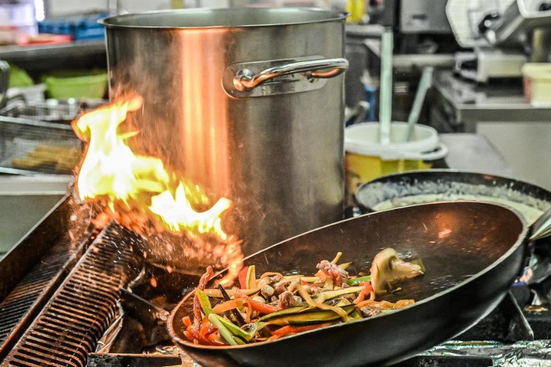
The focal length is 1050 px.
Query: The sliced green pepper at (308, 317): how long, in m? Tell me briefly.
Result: Roughly 0.10 meters at its longest.
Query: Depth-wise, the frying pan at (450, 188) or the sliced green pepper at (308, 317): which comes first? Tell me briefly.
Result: The sliced green pepper, by the look of it.
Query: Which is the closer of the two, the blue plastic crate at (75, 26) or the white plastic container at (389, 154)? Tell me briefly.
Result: Should be the white plastic container.
